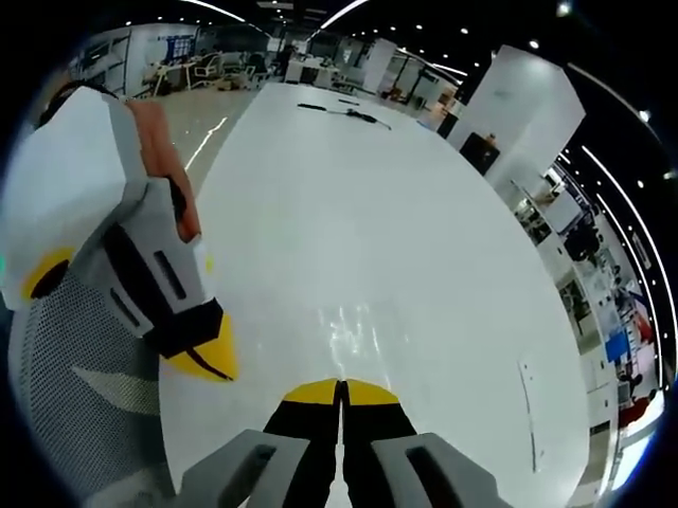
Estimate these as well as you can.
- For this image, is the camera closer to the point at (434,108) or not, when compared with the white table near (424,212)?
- No.
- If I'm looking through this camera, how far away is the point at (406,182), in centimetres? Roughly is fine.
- 53 centimetres or so.
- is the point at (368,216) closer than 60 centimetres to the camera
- Yes.
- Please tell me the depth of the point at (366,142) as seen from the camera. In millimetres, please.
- Looks like 622 millimetres.
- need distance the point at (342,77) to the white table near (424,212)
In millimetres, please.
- approx 5230 millimetres
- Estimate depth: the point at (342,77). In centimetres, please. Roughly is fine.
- The point at (342,77) sits about 366 centimetres away.
